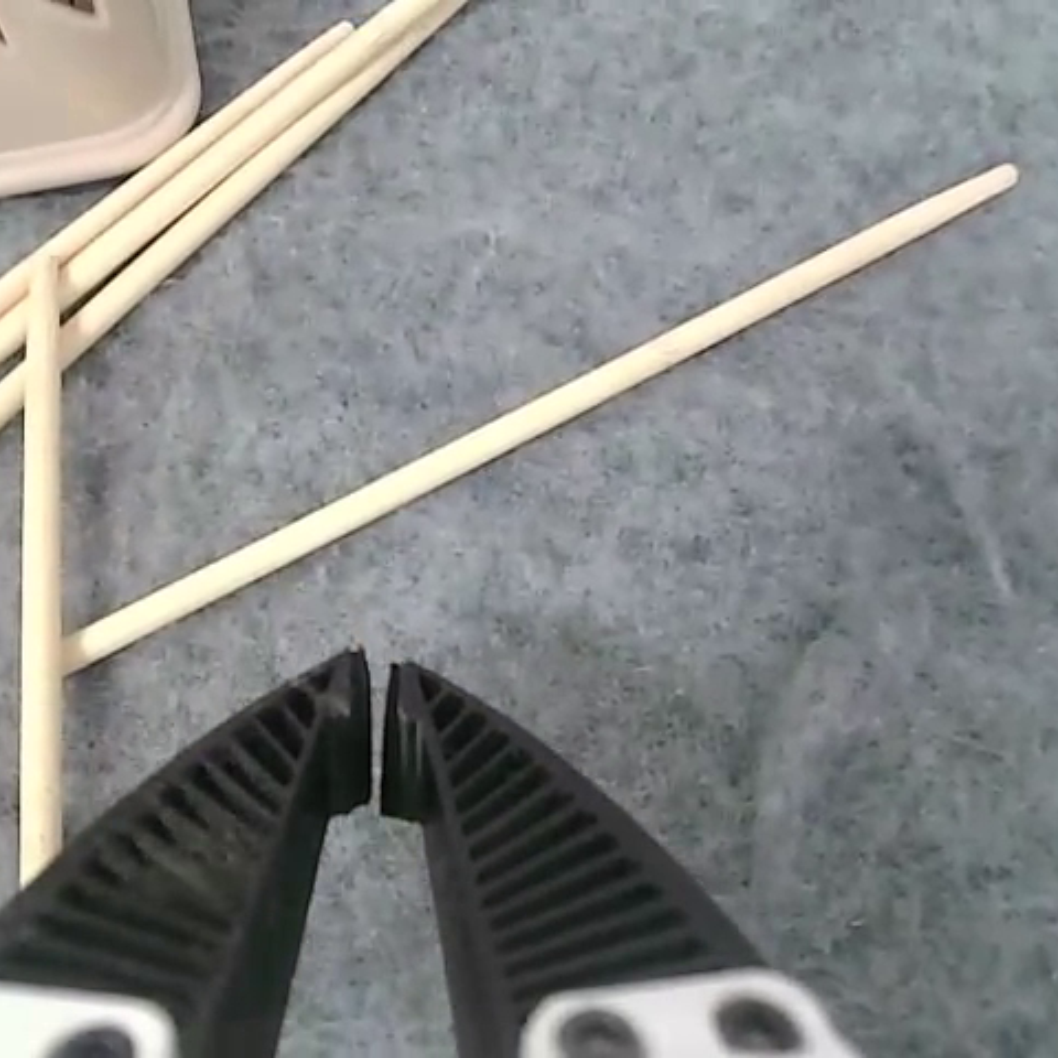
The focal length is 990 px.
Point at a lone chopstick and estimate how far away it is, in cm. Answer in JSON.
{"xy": [554, 419], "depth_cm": 17.0}
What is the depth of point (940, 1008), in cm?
13.6
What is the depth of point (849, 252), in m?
0.181
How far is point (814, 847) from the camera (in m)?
0.144
